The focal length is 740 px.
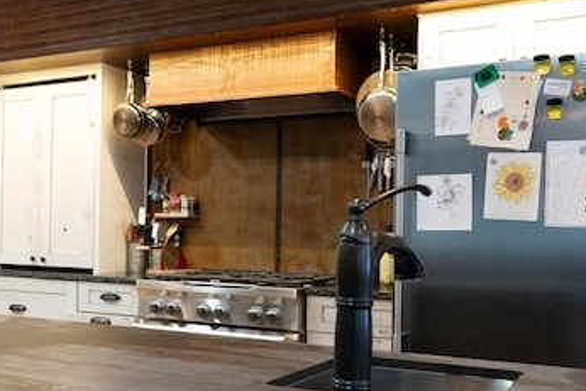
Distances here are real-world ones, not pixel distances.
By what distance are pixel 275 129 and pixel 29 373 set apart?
280cm

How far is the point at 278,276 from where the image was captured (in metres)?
3.61

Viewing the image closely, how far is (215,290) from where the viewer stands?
329cm

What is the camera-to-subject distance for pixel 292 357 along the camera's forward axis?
1.62 m

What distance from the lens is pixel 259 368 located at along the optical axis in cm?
149

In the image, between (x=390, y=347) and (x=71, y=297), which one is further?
(x=71, y=297)

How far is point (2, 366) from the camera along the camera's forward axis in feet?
4.54

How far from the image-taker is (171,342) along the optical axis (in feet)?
5.87

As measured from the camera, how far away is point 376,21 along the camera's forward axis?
322cm

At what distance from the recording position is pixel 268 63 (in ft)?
11.4

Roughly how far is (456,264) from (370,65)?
4.57 ft

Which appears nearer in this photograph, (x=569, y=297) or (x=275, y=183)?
(x=569, y=297)

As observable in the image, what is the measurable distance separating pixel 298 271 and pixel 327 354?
2181 millimetres

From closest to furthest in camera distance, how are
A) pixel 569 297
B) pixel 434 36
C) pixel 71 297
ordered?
pixel 569 297
pixel 434 36
pixel 71 297

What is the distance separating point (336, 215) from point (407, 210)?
3.42ft

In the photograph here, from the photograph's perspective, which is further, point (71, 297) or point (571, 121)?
point (71, 297)

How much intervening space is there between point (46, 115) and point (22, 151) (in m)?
0.27

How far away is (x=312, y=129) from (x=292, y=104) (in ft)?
0.74

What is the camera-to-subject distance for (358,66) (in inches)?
143

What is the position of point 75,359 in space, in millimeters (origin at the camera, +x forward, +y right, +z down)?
(1485, -453, 342)

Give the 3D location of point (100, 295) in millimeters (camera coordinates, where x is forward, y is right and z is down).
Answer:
(3660, -978, 508)

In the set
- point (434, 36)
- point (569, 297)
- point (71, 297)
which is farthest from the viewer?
point (71, 297)

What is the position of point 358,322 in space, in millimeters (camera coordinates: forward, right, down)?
(1197, 104, 206)
